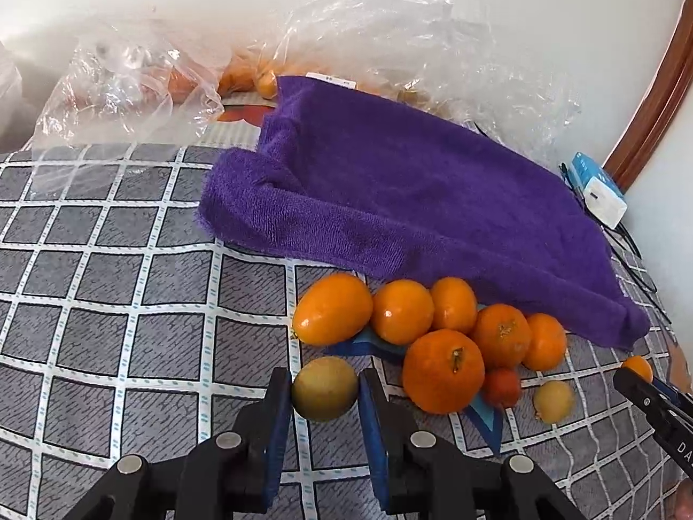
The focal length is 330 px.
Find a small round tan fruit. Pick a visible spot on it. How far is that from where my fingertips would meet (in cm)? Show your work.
Where the fingertips would meet: at (323, 379), depth: about 13.1 cm
Small round tan fruit: at (324, 389), depth: about 10.5 cm
Ahead = object depth - fingertip depth = 10.5 - 13.1 = -2.6 cm
Right of the fingertips: about 0.0 cm
Down from the fingertips: about -0.3 cm
Total distance = sqrt(ahead^2 + right^2 + down^2) = sqrt((-2.6)^2 + 0.0^2 + (-0.3)^2) = 2.6 cm
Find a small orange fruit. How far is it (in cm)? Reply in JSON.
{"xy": [443, 365], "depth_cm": 13.7}
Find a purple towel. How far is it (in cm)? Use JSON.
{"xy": [363, 182], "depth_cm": 24.3}
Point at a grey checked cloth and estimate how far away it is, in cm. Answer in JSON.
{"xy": [81, 329], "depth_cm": 13.4}
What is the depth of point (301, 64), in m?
0.303
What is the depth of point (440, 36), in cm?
30.4
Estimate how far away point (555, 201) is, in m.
0.313
